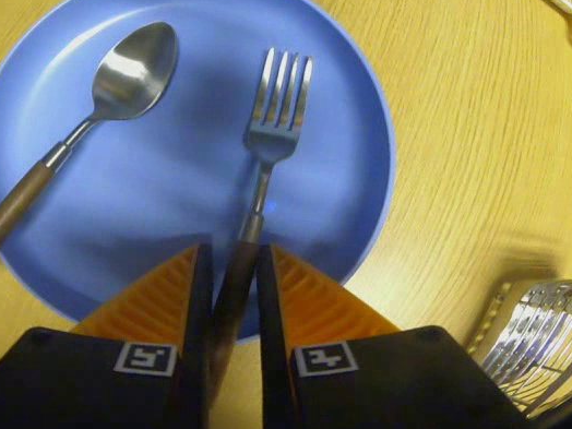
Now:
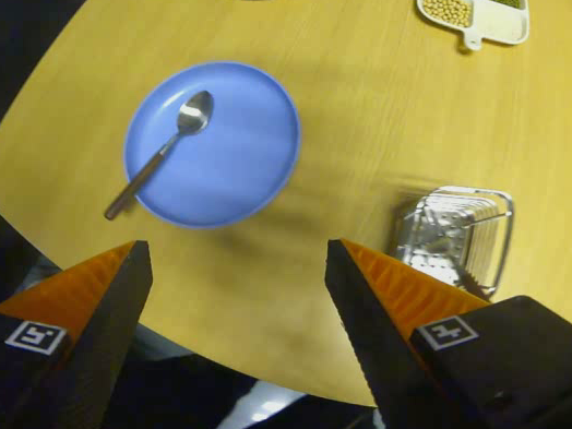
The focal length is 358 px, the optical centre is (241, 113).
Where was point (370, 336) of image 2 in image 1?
on the gripper
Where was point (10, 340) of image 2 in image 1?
on the gripper
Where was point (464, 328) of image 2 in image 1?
on the gripper
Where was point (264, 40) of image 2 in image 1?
out of view
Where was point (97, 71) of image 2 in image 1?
out of view
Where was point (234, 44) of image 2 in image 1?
out of view
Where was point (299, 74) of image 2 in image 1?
[361, 21]
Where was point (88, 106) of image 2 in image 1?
out of view
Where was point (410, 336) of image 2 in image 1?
on the gripper
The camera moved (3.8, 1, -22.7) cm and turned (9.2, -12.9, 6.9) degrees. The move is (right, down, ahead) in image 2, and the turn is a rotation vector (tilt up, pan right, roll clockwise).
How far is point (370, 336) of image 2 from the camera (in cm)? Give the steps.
Same point in image 1: it moves with the camera, so can't triangulate
Estimated depth ≈ 8.4 cm
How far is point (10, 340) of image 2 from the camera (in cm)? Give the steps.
Same point in image 1: it moves with the camera, so can't triangulate
Estimated depth ≈ 5.5 cm
